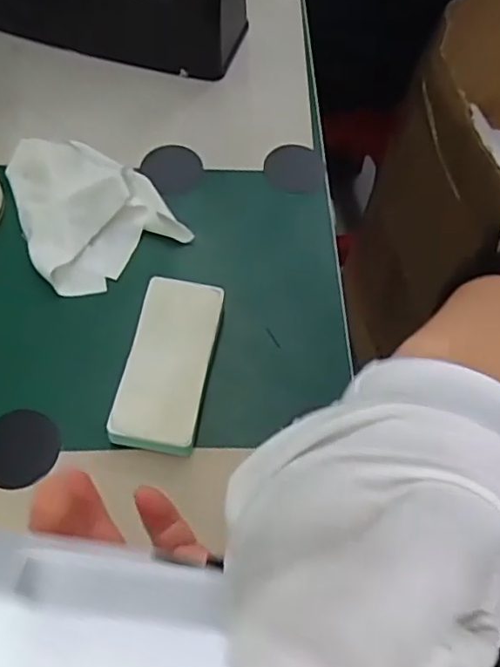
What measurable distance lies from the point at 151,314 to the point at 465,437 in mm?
199

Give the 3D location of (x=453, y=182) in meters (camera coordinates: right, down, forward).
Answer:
(0.189, -0.141, 0.570)

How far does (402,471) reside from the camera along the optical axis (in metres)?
0.123

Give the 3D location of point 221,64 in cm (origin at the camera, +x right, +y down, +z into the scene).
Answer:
(-1.9, -18.4, 40.9)

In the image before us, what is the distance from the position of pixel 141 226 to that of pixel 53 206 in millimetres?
50

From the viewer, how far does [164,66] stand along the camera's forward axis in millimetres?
408

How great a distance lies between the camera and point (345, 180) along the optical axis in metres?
1.282

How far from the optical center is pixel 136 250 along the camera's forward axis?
343mm

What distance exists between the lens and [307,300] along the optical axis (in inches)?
13.13

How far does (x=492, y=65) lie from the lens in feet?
2.420

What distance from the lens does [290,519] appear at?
12.0 centimetres

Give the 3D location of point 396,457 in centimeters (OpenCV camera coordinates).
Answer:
(3.0, 2.5, 12.7)

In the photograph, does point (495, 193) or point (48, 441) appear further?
point (495, 193)

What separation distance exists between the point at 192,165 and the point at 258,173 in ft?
0.136

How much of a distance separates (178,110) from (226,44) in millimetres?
56

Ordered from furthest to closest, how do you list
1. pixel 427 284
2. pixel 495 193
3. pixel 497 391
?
pixel 427 284
pixel 495 193
pixel 497 391

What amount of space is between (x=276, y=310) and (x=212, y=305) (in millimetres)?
38

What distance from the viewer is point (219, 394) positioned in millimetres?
306

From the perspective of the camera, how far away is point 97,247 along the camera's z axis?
338 millimetres

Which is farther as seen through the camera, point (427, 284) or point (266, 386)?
point (427, 284)

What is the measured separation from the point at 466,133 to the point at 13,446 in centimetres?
45.0

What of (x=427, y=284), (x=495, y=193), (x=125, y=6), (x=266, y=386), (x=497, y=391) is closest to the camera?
(x=497, y=391)

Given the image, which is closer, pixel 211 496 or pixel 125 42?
pixel 211 496
